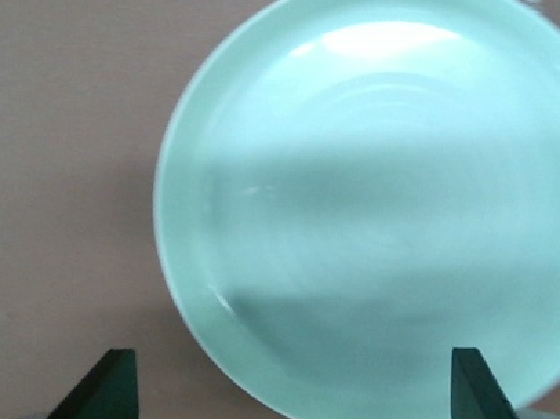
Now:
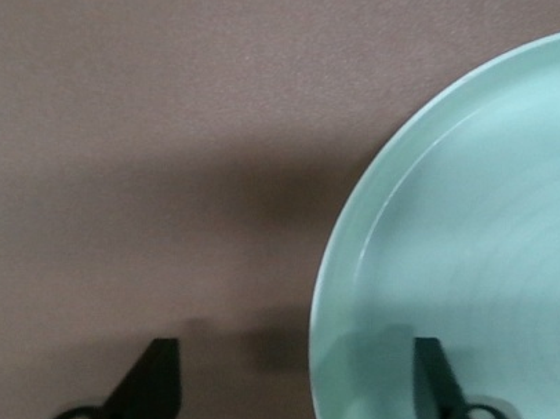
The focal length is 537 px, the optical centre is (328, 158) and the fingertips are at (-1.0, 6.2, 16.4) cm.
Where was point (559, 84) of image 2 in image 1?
[338, 21]
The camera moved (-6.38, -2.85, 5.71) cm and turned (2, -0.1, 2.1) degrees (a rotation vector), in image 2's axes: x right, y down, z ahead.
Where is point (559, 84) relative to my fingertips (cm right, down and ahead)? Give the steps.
Match in image 1: (338, 21)
Lens distortion: small
Without the rotation = (338, 21) rotated by (-2, 0.1, -2.1) degrees = (334, 41)
Shift in x = 334 − 559 = -225 px
Pixels from centre = 334 − 328 = 6 px
Depth = (focal length × move right − pixels from centre × move ahead) ÷ shift = (537 × (-6.38) − 6 × 5.71) ÷ (-225) = (-3426.06 − 34.26) ÷ (-225) = -3460.32 ÷ (-225) = 15.4 cm
Right of the camera = (x − centre x) × depth ÷ focal length = (559 − 328) × 15.4 ÷ 537 = 6.6 cm
Down from the camera = (y − centre y) × depth ÷ focal length = (84 − 158) × 15.4 ÷ 537 = -2.1 cm
Offset = (right, down, depth) − fingertips = (6.6, -2.1, 15.4) − (-1.0, 6.2, 16.4) = (7.6, -8.3, -1.0) cm
Between the fingers? no
